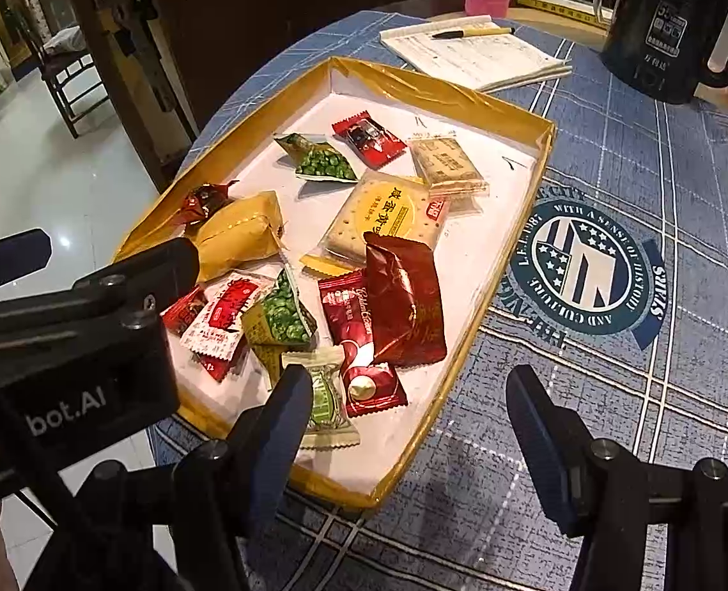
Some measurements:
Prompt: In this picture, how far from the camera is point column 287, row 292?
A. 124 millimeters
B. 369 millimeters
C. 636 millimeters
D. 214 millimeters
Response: D.

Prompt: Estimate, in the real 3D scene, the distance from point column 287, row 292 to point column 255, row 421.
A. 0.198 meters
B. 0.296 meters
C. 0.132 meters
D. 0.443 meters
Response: C.

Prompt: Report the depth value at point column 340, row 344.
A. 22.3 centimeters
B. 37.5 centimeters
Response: A.

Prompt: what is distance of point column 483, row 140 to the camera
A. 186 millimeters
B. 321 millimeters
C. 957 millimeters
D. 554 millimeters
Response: B.

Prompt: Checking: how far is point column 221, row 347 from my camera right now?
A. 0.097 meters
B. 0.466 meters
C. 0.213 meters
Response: C.

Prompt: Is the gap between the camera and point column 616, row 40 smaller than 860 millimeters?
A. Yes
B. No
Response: A.

